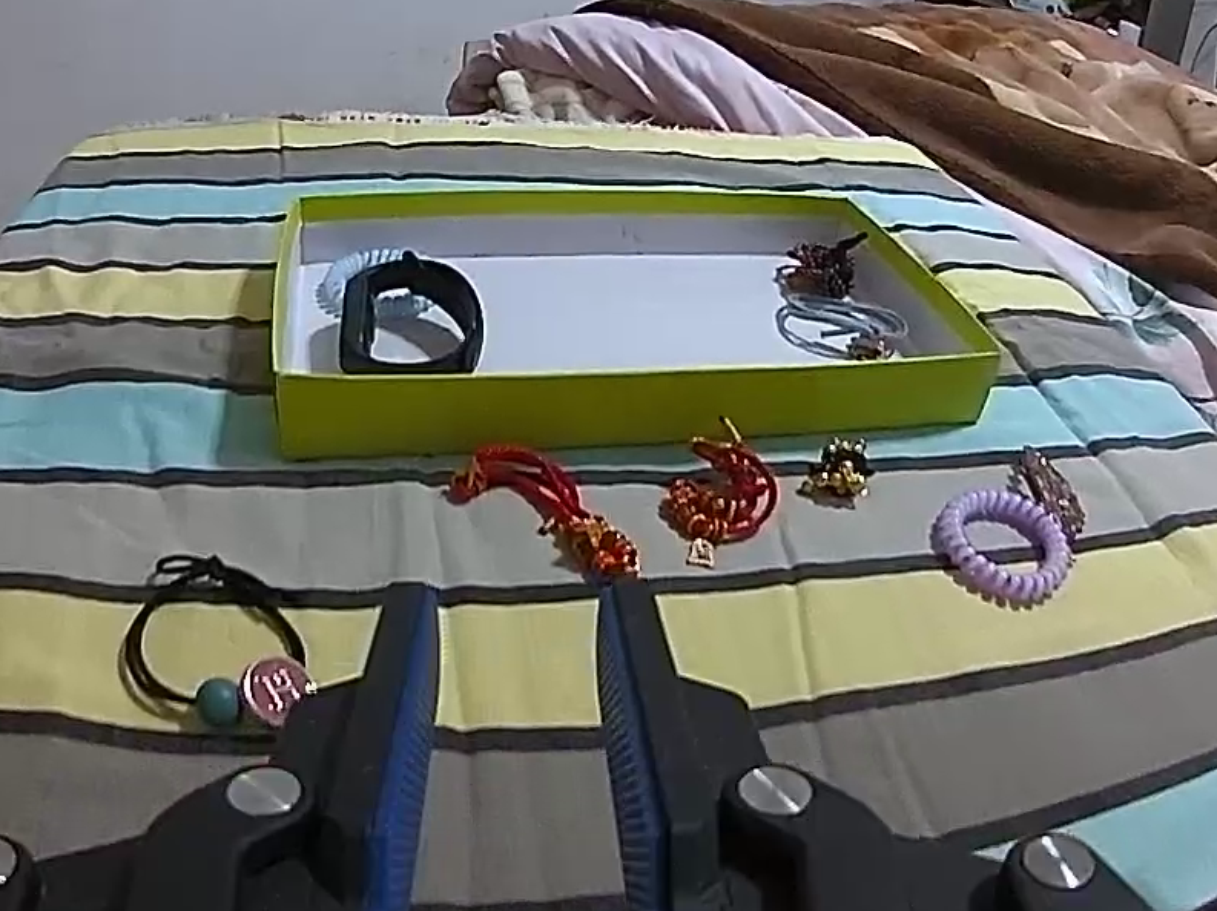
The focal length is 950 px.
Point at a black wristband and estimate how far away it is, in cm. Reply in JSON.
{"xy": [402, 276], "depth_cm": 37.9}
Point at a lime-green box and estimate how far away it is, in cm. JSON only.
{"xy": [623, 304], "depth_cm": 41.3}
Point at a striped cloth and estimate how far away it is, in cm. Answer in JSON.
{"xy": [1203, 706], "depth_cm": 22.7}
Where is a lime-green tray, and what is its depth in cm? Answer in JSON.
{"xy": [335, 414], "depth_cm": 30.4}
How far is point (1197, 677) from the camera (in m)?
0.238
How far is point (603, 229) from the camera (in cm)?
44.7
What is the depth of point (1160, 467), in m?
0.331
